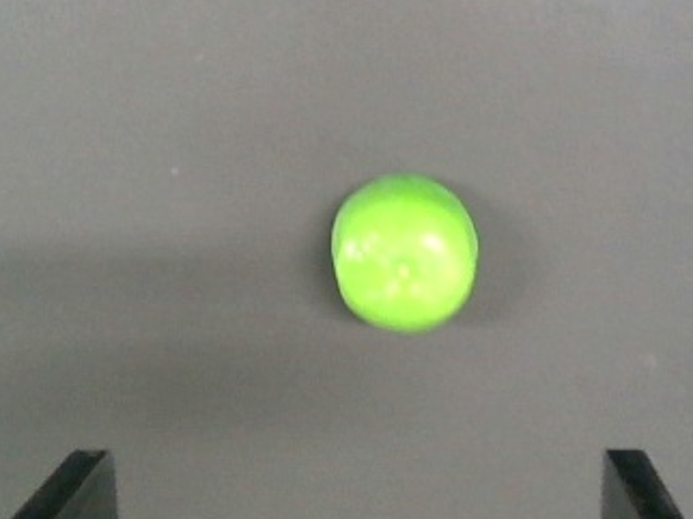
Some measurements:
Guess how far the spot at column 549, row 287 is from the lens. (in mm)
472 millimeters
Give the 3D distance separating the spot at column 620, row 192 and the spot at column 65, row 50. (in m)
0.315 meters
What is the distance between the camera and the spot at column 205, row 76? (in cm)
45.3 centimeters
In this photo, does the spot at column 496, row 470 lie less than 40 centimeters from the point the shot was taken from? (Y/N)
N
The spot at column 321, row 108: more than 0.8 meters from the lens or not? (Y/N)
N
